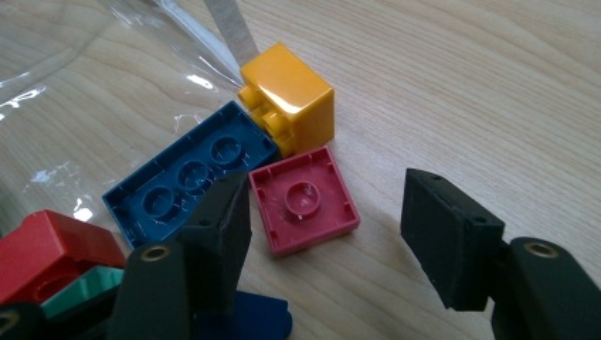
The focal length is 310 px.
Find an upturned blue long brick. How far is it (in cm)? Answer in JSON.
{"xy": [189, 179], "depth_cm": 12.0}
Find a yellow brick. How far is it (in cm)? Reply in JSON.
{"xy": [294, 95], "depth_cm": 10.4}
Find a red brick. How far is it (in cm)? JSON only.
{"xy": [50, 248], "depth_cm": 9.2}
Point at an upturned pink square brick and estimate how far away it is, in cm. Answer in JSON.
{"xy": [305, 199], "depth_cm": 11.3}
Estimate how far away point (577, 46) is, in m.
0.137
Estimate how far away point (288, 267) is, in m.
0.113
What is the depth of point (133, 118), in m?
0.148
